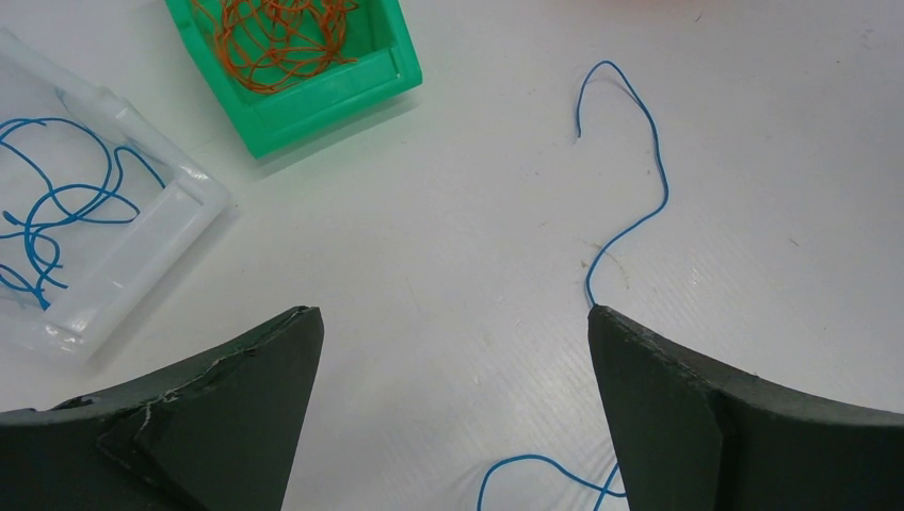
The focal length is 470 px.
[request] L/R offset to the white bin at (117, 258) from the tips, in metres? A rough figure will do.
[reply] 0.18 m left
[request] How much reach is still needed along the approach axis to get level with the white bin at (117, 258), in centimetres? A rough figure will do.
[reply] 7 cm
